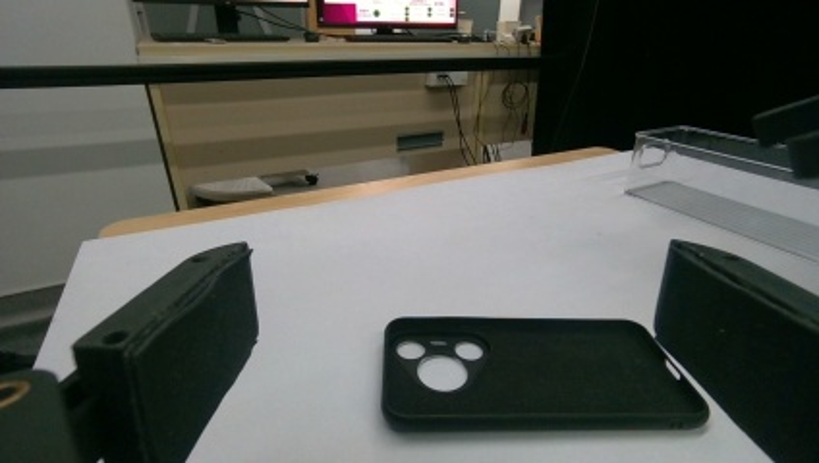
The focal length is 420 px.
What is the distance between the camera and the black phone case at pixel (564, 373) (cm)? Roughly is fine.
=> 24 centimeters.
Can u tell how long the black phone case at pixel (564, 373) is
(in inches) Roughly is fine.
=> Somewhere around 7 inches.
